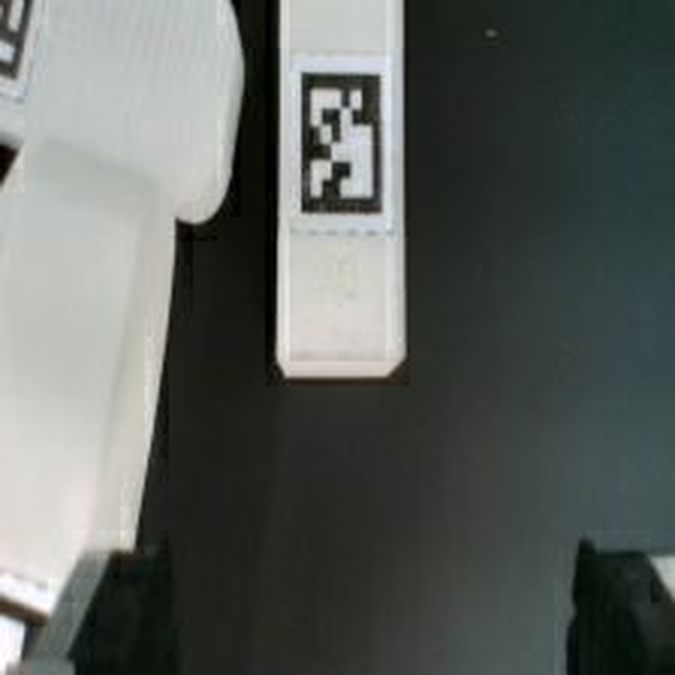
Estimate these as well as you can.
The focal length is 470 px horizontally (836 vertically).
Can you tell if the point at (534, 366) is closer to the camera than the point at (31, 459)? Answer: No.
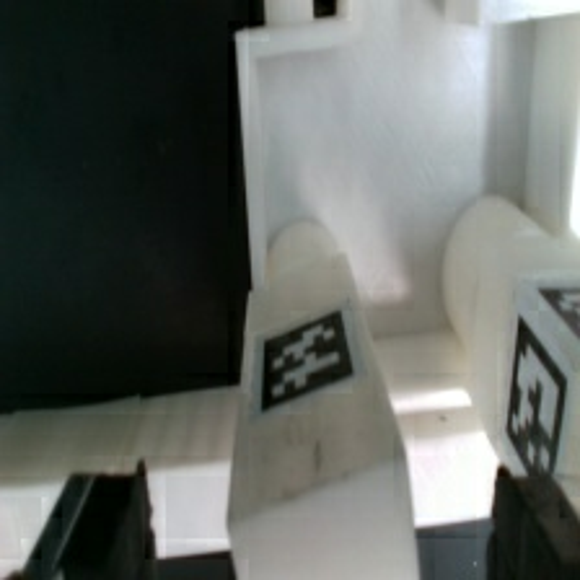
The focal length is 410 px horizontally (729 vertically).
Can you tell if the point at (379, 405) is closer to the camera than the point at (247, 358)? Answer: Yes.
